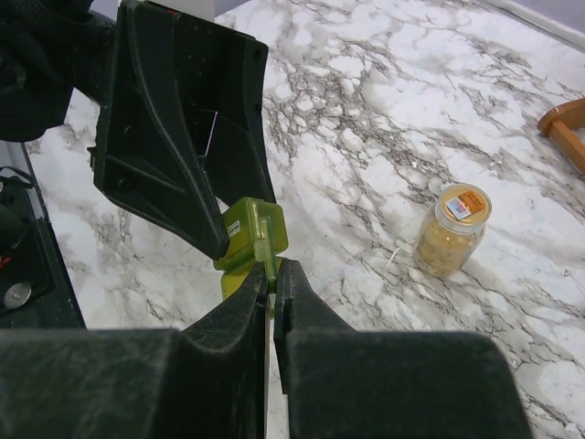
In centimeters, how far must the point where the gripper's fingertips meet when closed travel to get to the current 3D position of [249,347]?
8.9

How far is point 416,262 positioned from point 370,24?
41.4 cm

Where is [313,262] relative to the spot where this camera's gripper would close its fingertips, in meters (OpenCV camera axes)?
(0.027, 0.025, 0.223)

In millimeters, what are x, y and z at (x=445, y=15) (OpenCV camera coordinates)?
(237, -323, 558)

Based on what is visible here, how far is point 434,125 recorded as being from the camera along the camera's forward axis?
446 millimetres

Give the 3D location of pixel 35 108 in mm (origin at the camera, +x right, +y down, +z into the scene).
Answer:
(-171, -74, 234)

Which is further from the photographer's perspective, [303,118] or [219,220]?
[303,118]

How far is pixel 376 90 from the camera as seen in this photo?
49.0 cm

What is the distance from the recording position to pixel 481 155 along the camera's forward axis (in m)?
0.415

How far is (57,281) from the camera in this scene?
1.308 ft

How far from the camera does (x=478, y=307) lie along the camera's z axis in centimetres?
33.0

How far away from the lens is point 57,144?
1.686 ft

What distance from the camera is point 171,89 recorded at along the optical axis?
17.1cm

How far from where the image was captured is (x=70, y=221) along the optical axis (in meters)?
0.440

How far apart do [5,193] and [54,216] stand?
3.37 inches

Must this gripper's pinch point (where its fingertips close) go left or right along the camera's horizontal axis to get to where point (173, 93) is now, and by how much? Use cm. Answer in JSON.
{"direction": "left", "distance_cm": 5.1}

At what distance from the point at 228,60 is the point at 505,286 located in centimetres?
31.1

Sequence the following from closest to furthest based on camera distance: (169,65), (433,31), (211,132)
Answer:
(169,65), (211,132), (433,31)

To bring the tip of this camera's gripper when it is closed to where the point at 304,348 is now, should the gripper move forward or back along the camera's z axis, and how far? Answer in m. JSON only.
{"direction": "back", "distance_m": 0.115}

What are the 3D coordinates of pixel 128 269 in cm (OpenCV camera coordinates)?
(-18.3, 5.3, 39.6)

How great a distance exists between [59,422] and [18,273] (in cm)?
47.5

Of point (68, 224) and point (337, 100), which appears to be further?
point (337, 100)

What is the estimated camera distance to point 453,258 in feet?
1.013

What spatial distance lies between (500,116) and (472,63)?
0.104 meters

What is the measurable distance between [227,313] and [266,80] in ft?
1.626

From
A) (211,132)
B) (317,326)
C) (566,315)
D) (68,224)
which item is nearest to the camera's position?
(317,326)

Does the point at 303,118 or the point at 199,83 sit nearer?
the point at 199,83
